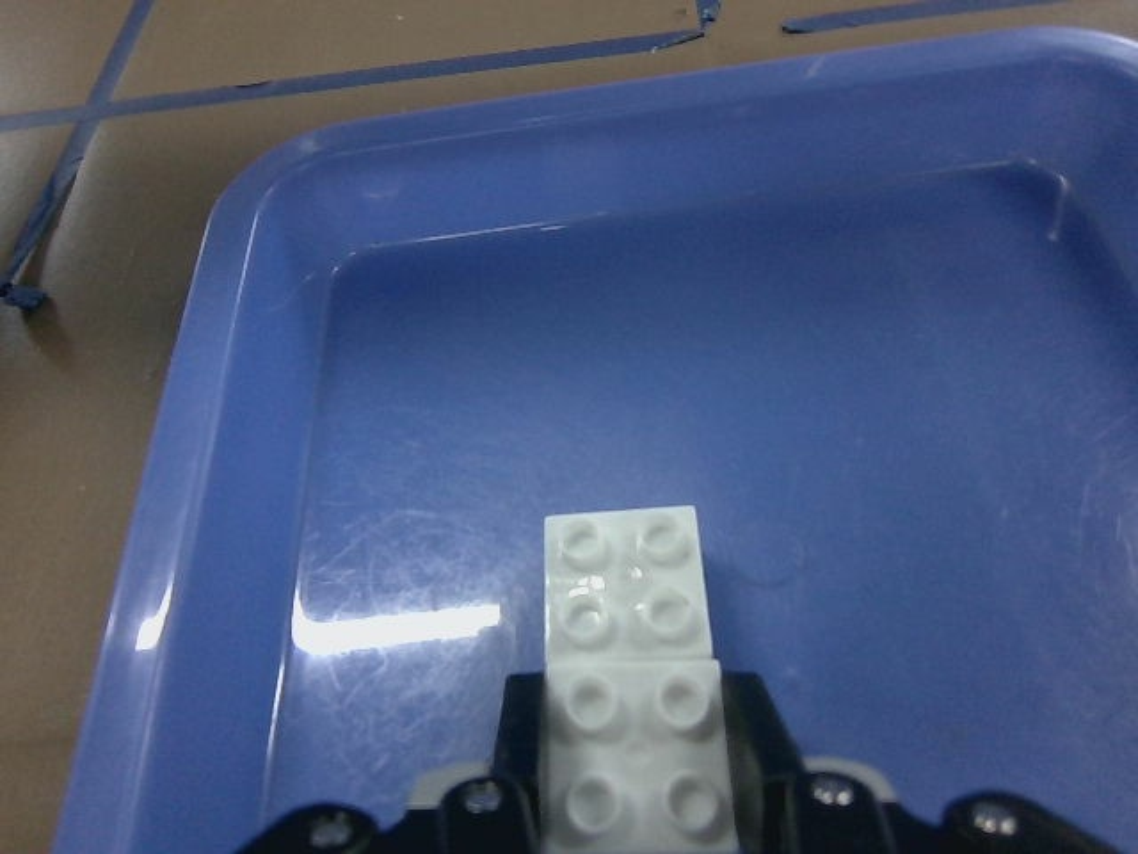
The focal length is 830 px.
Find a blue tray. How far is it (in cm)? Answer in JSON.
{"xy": [811, 301], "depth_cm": 22.6}
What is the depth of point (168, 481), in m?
0.182
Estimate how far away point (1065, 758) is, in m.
0.156
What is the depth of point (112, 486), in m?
0.219
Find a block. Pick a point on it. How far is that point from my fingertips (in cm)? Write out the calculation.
Where the fingertips would meet: pixel (633, 725), depth ≈ 16.0 cm
Block: pixel (626, 596), depth ≈ 16.2 cm
Ahead = object depth - fingertip depth = 16.2 - 16.0 = 0.2 cm
Right of the fingertips ≈ -0.1 cm
Down from the fingertips ≈ -2.4 cm
Straight-line distance = sqrt(ahead^2 + right^2 + down^2) = sqrt(0.2^2 + (-0.1)^2 + (-2.4)^2) = 2.4 cm
